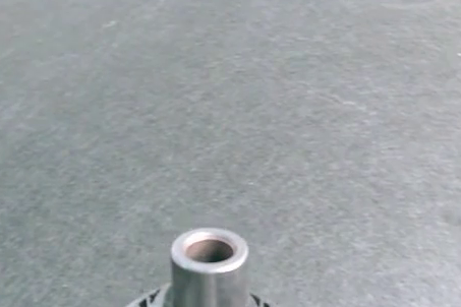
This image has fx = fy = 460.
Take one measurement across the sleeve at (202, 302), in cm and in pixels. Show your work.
Physical span ≈ 2.0 cm
Edges: (173, 302), (246, 302)
Span in the image = 246 − 173 = 73 px
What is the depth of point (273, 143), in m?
0.245
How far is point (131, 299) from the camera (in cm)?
19.3
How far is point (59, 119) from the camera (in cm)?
24.6
